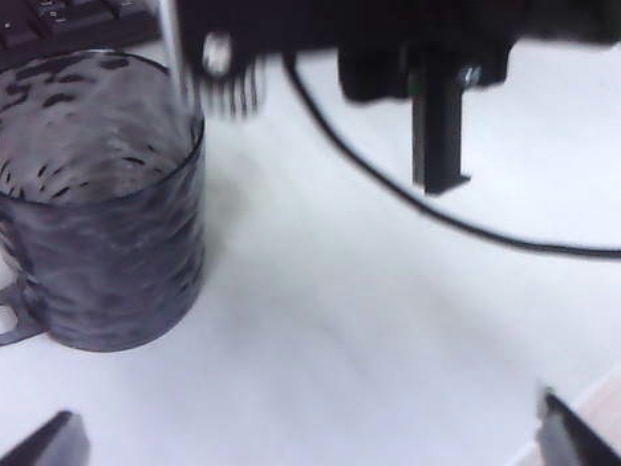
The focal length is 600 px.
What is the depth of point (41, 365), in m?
0.241
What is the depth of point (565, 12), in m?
0.150
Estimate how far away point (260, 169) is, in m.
0.331
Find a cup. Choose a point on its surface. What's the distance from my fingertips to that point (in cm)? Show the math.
Where the fingertips would meet: at (308, 422), depth ≈ 9.5 cm
Cup: at (80, 145), depth ≈ 25.4 cm
Forward = object depth - fingertip depth = 25.4 - 9.5 = 15.9 cm
Right of the fingertips ≈ -11.1 cm
Down from the fingertips ≈ -5.3 cm
Straight-line distance = sqrt(forward^2 + right^2 + down^2) = sqrt(15.9^2 + (-11.1)^2 + (-5.3)^2) = 20.1 cm
